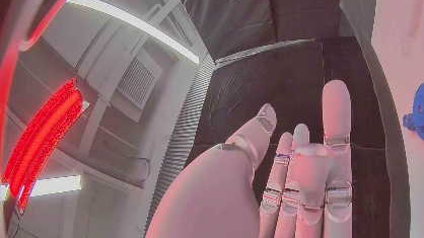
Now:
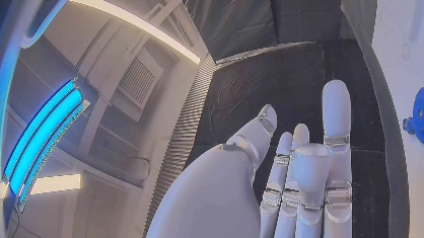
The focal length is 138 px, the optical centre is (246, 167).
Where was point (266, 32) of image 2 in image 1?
[265, 31]
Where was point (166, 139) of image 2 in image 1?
[166, 139]
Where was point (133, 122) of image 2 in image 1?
[132, 122]
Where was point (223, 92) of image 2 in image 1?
[223, 91]
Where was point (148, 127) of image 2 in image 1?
[148, 127]
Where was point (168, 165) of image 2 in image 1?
[168, 165]
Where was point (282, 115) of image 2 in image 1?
[281, 115]
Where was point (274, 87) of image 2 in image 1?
[273, 86]
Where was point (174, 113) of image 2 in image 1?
[174, 113]
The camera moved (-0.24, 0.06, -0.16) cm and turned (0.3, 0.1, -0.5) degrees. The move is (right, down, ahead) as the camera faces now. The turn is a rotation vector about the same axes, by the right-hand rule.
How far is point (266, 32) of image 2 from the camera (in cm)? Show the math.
Same point in image 1: (265, 31)
Lens distortion: too large to triangulate
Depth by eye ≈ 90.5 cm
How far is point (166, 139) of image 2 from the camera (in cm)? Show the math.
Same point in image 1: (166, 139)
Lens distortion: too large to triangulate
Depth by eye ≈ 153.5 cm
